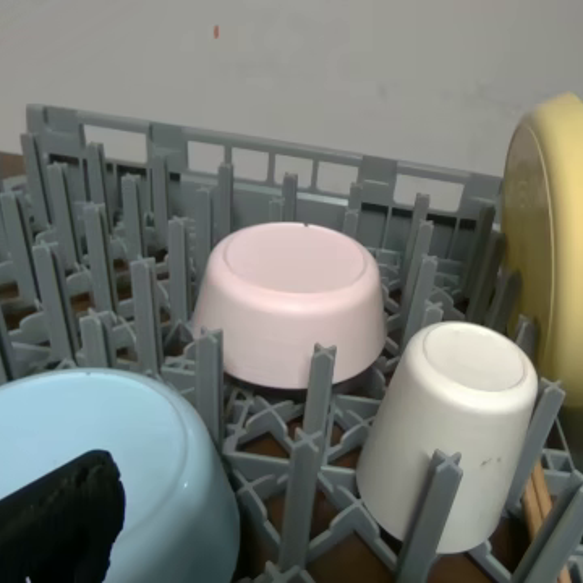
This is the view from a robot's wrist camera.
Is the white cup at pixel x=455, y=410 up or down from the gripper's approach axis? Down
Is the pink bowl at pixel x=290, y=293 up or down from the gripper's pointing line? Down
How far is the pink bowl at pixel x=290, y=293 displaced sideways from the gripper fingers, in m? 0.033 meters to the left
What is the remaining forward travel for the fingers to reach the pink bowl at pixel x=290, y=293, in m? Roughly 0.190 meters
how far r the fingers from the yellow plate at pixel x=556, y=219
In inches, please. Roughly 7.8 inches
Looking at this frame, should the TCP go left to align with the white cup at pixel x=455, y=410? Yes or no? No
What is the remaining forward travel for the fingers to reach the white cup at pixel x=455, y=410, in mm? Roughly 100 millimeters
